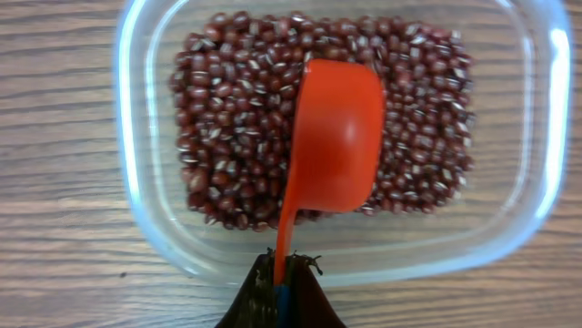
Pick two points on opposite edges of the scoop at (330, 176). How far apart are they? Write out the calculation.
Real span ≈ 3.0 cm
Endpoints: (290, 170), (372, 183)
Apparent span = √((372 − 290)² + (183 − 170)²) = 83 px
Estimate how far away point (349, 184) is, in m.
0.100
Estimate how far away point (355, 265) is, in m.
0.184
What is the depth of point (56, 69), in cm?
15.6
